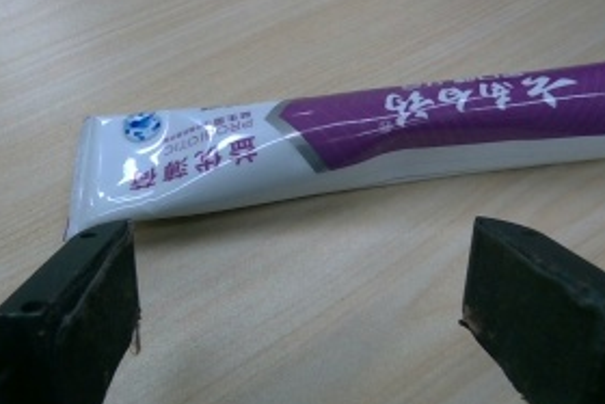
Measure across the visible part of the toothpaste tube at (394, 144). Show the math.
True size: about 2.8 cm
Edge pixels: (387, 90), (400, 180)
Size in pixels = sqrt((400 - 387)^2 + (180 - 90)^2) = 91 px
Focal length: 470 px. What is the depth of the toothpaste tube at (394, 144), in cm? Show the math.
Distance = focal length * true size / size in pixels = 470 * 2.8 / 91 = 14.5 cm
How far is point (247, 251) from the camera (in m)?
0.142
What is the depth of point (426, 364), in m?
0.125
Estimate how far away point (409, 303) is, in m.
0.134
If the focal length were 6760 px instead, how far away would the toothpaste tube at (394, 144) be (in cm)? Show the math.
Distance = focal length * true size / size in pixels = 6760 * 2.8 / 91 = 208.0 cm
